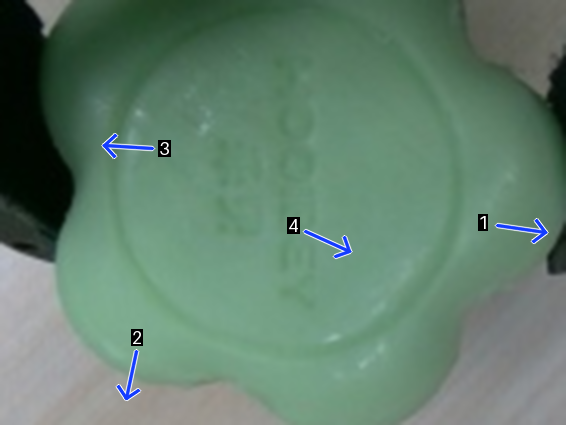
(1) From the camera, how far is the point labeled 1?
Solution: Approximately 7.3 centimetres.
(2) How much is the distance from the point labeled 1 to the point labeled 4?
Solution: roughly 2.3 centimetres
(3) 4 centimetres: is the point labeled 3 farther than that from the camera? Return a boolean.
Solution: True
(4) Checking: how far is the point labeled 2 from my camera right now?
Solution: I'd estimate 15.1 centimetres.
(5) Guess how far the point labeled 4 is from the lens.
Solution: Estimated at 7.2 centimetres.
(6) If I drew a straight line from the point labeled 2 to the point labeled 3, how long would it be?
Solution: Estimated: 8.6 centimetres.
